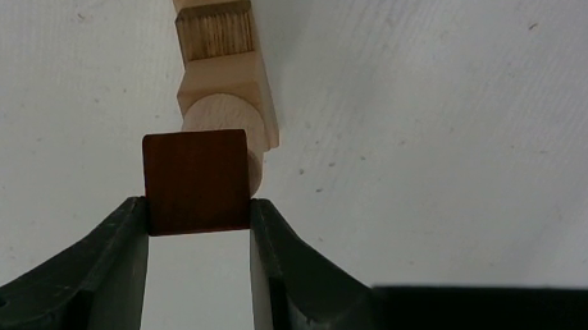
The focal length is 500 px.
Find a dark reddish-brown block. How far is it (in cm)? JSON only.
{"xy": [195, 172], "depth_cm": 14.7}
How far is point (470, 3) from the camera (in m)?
0.216
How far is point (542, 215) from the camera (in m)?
0.276
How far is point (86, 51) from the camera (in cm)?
24.5
